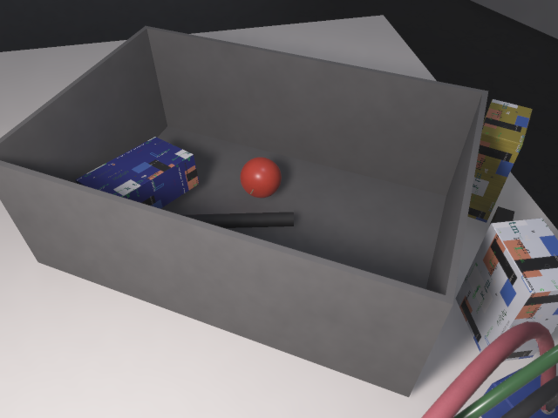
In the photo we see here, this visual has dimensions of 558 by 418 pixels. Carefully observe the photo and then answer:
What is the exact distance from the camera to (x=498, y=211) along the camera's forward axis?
78.7cm

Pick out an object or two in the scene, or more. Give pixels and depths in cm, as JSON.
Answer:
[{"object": "box", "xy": [512, 283], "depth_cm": 56.2}]

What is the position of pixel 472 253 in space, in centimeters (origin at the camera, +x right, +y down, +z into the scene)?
(31.6, 7.3, 77.9)

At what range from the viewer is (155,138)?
33.67 inches

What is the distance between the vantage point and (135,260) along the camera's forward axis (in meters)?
0.64

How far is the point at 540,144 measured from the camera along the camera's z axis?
2.31m

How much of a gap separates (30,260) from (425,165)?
68.4 centimetres

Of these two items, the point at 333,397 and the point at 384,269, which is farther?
the point at 384,269

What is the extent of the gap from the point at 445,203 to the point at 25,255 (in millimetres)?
718

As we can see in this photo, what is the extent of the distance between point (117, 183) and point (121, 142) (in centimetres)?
15.6

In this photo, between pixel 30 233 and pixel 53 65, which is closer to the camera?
pixel 30 233

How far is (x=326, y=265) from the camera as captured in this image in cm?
49.0

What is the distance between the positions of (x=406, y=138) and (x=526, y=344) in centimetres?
37.1

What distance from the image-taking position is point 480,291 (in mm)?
639

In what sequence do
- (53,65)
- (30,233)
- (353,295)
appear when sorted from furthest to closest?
(53,65)
(30,233)
(353,295)

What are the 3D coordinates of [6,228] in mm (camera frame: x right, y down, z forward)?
(-470, 34, 822)

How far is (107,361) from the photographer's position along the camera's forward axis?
0.65 meters

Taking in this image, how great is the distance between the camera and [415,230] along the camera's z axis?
2.659ft
